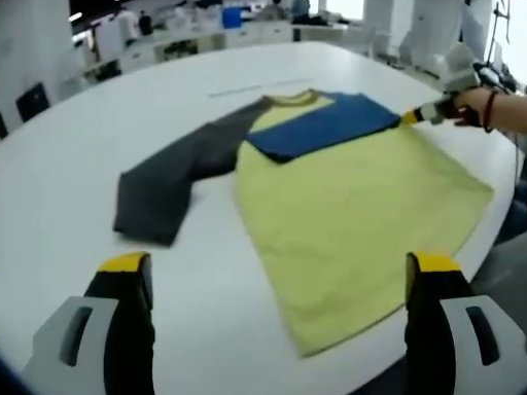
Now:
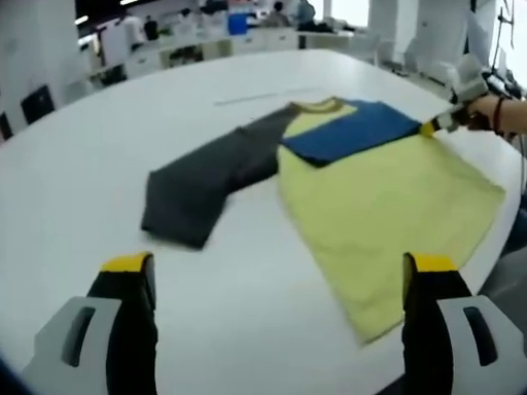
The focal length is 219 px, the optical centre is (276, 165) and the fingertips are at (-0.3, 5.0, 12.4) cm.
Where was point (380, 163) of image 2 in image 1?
[350, 158]
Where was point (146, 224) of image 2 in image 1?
[118, 226]
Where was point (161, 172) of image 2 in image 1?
[131, 173]
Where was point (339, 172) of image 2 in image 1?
[302, 168]
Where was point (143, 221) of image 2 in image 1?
[115, 223]
